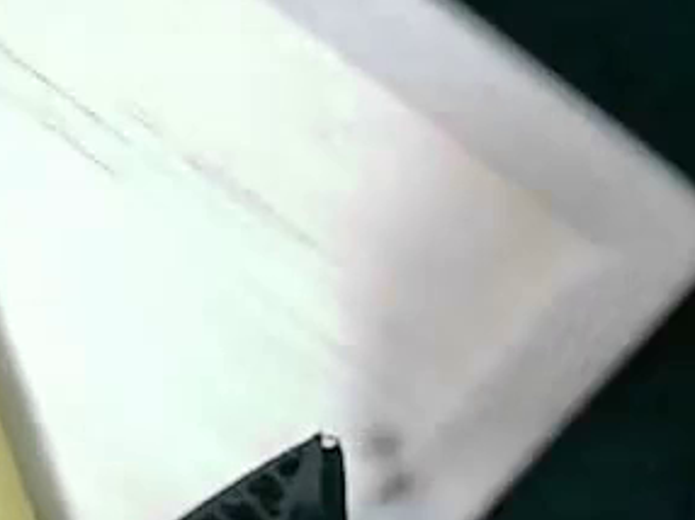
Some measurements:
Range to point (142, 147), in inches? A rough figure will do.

5

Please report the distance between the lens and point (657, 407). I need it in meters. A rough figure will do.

0.12

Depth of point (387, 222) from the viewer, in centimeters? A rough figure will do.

12

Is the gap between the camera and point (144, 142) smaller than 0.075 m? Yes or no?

no

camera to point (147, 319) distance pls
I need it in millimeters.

128

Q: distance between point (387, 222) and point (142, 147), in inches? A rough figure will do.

1

